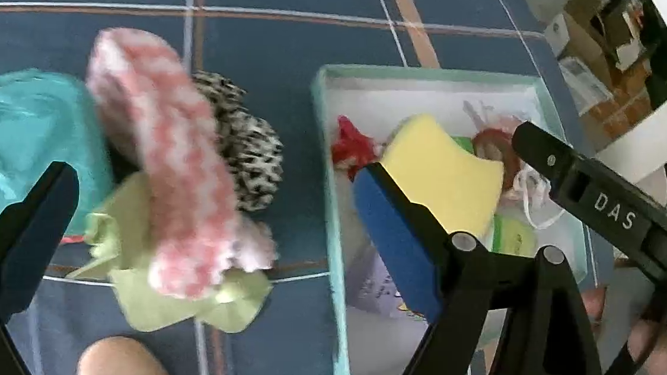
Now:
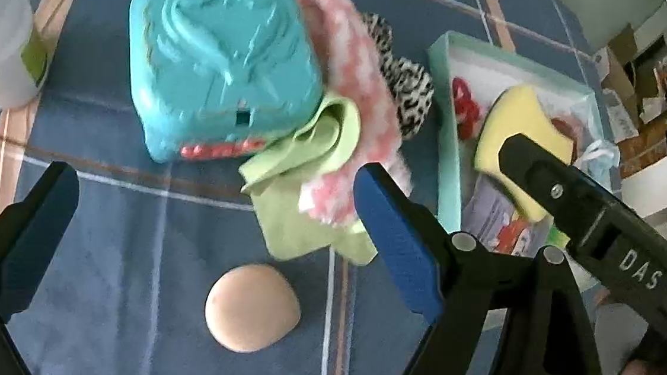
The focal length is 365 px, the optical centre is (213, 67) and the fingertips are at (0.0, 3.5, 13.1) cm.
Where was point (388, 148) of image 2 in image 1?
[224, 228]
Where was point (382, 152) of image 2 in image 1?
[217, 233]
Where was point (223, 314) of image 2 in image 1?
out of view
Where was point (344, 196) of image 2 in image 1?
[190, 274]
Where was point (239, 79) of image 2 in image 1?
[19, 194]
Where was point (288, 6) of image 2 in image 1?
[72, 108]
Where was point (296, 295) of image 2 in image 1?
[163, 365]
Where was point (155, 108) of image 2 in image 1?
out of view
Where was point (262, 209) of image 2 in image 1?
[120, 286]
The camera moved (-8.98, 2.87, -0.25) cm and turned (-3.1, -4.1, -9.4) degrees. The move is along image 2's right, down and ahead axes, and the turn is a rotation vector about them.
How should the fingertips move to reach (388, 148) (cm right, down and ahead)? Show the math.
Match in image 1: (224, 228)
Lens distortion: too large to triangulate
Depth by eye: about 17.8 cm
Right of the camera: about 9.5 cm
Down from the camera: about 4.4 cm
Offset = (right, down, depth) - fingertips = (9.5, 4.4, 17.8) - (0.0, 3.5, 13.1) = (9.5, 0.9, 4.7) cm
Is that point where the fingertips would close? no
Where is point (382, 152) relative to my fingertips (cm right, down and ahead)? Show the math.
Match in image 1: (217, 233)
Lens distortion: too large to triangulate
Depth by eye: about 17.9 cm
Right of the camera: about 9.2 cm
Down from the camera: about 4.6 cm
Offset = (right, down, depth) - fingertips = (9.2, 4.6, 17.9) - (0.0, 3.5, 13.1) = (9.2, 1.1, 4.8) cm
Is that point where the fingertips would close? no
